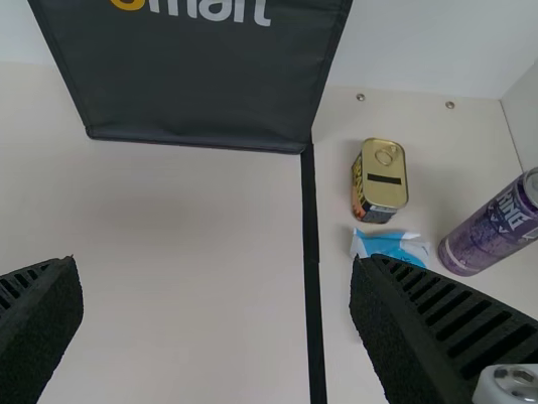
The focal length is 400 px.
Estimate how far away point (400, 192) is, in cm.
46.7
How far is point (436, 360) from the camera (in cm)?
7.2
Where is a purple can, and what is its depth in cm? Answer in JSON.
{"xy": [529, 209], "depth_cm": 35.3}
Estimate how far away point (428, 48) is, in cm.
54.2
